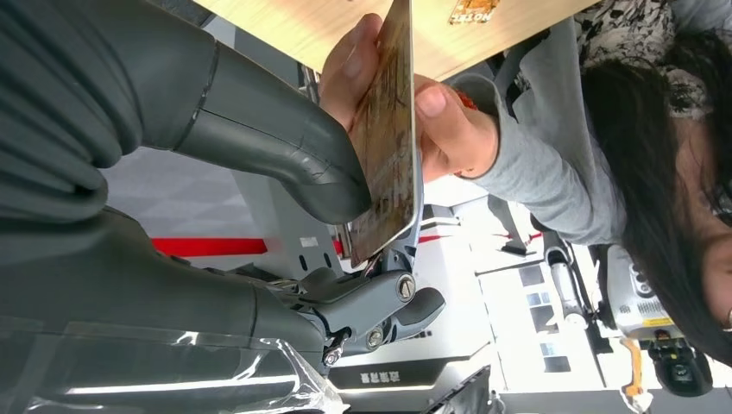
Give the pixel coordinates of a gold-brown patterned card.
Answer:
(389, 146)

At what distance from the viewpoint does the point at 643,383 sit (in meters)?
1.453
